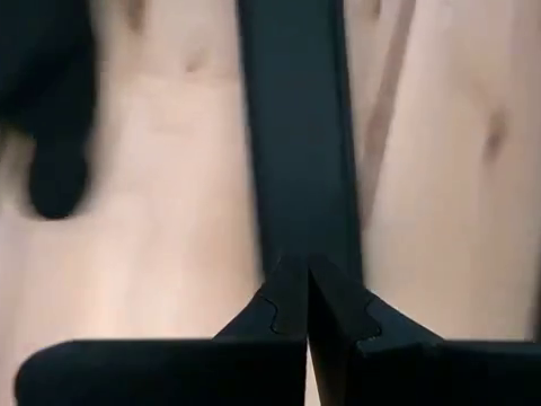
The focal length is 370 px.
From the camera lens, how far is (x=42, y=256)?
0.634ft

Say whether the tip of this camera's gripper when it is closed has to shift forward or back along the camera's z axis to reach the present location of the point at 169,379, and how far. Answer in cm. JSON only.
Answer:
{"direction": "back", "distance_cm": 7.4}

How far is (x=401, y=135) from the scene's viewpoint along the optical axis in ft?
0.586

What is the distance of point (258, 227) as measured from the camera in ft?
0.596

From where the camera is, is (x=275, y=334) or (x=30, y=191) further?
(x=30, y=191)

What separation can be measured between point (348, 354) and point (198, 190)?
0.447 ft

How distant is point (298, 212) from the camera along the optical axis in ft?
0.583

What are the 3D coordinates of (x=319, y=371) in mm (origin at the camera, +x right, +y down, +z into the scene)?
(11, 39, 84)

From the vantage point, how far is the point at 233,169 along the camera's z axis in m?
0.185

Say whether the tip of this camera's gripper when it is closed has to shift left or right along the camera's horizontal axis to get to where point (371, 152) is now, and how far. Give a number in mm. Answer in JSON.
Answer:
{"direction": "right", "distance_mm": 38}

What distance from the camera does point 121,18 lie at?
0.189 metres

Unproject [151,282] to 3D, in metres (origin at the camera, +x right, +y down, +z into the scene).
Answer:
(-0.061, 0.041, 0.188)

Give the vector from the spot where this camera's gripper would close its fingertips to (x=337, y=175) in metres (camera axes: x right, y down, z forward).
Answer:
(0.021, -0.033, 0.068)

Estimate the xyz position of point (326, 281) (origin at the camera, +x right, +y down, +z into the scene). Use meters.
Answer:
(0.013, 0.018, 0.083)

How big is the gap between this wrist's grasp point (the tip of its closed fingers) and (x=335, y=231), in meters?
0.070

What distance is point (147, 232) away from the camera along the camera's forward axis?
18.8 cm

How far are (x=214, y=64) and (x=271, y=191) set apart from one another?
0.070 metres

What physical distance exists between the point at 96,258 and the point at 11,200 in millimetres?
56

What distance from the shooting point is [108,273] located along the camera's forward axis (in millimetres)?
190

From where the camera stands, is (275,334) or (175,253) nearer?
(275,334)

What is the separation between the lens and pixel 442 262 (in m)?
0.177

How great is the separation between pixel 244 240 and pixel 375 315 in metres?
0.122

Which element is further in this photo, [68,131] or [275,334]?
[68,131]

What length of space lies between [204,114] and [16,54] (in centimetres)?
9.3

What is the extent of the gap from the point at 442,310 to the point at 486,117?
9.7cm
